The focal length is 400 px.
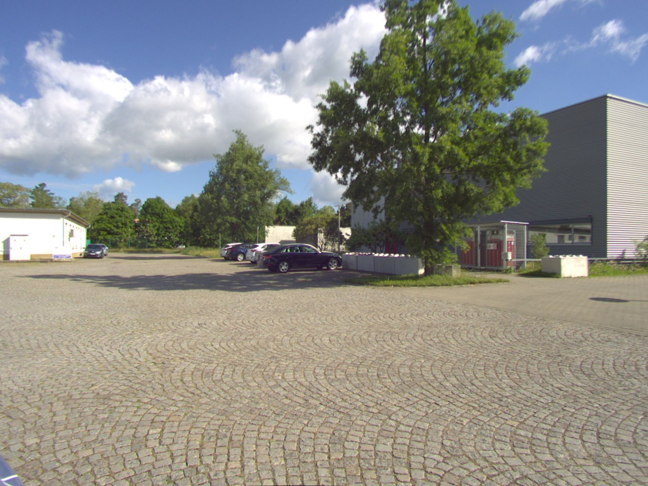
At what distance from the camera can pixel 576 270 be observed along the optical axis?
53.9ft

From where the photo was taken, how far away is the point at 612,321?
743 centimetres

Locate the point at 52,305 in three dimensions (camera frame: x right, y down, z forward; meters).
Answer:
(-6.08, 1.37, 8.64)

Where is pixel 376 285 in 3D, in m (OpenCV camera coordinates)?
(1.76, 1.40, 13.91)

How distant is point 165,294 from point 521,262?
1578 cm

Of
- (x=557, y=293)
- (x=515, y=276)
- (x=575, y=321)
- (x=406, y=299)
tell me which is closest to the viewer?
(x=575, y=321)

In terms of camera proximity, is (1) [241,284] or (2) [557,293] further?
(1) [241,284]

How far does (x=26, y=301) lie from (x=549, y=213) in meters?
25.1

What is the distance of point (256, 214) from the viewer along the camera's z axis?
135 feet

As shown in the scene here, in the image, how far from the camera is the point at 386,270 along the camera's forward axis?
1928 centimetres

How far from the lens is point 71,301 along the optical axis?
31.7 feet

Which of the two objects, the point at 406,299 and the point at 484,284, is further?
the point at 484,284

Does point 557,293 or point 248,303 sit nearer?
point 248,303

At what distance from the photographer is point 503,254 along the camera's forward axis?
18602 mm

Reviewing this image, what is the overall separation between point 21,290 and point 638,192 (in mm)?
28594

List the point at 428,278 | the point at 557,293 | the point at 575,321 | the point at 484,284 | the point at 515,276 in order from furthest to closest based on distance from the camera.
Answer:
the point at 515,276 > the point at 428,278 > the point at 484,284 > the point at 557,293 > the point at 575,321

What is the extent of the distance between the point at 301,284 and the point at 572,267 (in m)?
10.5

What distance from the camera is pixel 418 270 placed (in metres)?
17.3

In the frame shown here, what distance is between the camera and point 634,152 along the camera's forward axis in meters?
22.5

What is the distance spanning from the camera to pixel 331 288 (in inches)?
512

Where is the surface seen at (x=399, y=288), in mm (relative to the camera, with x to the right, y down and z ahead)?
(2303, 1378, 12686)

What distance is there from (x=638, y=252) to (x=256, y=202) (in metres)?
28.6

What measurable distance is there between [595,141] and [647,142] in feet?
12.4
